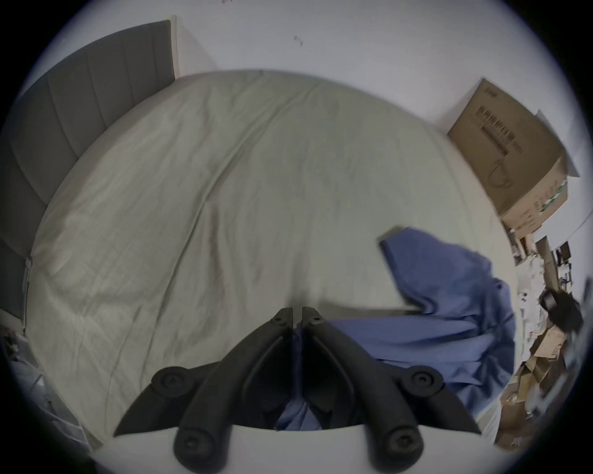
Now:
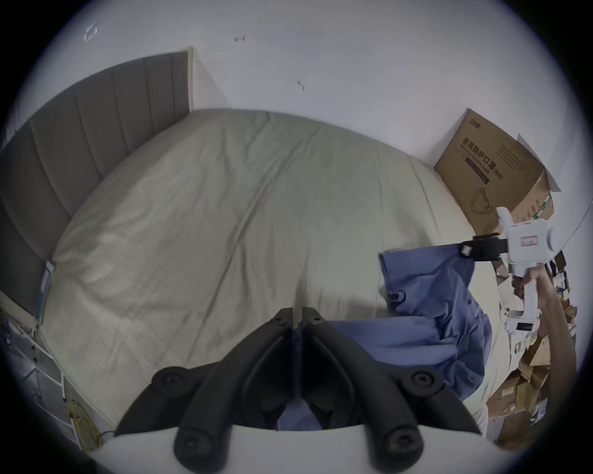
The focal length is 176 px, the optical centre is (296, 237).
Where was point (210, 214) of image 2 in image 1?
[177, 170]
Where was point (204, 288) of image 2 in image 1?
[158, 269]
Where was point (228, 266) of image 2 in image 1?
[191, 235]
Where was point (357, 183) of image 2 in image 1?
[370, 134]
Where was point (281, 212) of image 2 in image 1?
[272, 160]
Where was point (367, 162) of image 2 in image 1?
[378, 116]
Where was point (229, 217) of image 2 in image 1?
[200, 170]
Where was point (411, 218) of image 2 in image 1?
[436, 179]
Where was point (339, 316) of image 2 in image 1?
[359, 309]
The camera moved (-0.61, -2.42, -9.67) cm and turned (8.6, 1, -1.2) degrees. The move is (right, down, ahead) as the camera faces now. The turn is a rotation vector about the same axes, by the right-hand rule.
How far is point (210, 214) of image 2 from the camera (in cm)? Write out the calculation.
In image 1: (177, 170)
Lens distortion: too large to triangulate
Depth ≈ 30.2 cm
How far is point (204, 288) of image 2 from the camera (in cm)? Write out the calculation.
In image 1: (158, 269)
Lens distortion: too large to triangulate
Depth ≈ 22.6 cm
